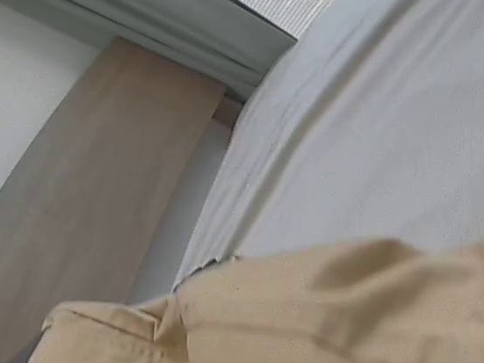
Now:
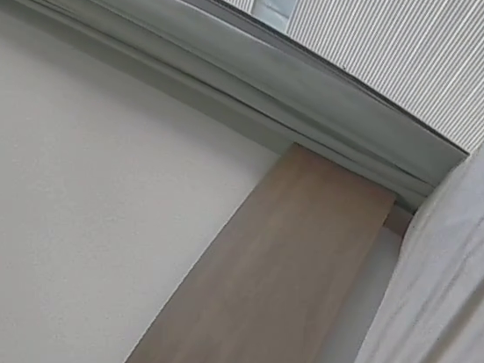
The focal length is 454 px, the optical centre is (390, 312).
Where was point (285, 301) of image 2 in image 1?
[112, 199]
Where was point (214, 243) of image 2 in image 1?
[33, 146]
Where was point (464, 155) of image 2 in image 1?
[294, 41]
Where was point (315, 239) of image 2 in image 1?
[141, 134]
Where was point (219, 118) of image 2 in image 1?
[37, 16]
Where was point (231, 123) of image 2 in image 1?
[50, 20]
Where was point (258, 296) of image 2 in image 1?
[82, 197]
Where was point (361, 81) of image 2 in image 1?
out of view
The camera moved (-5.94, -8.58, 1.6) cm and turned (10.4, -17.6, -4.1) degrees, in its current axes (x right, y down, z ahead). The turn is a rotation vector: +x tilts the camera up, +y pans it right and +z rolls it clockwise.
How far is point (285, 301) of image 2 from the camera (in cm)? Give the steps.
Same point in image 1: (112, 199)
Lens distortion: too large to triangulate
Estimated depth ≈ 119.5 cm
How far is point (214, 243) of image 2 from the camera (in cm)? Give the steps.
Same point in image 1: (33, 146)
Lens distortion: too large to triangulate
Estimated depth ≈ 118.9 cm
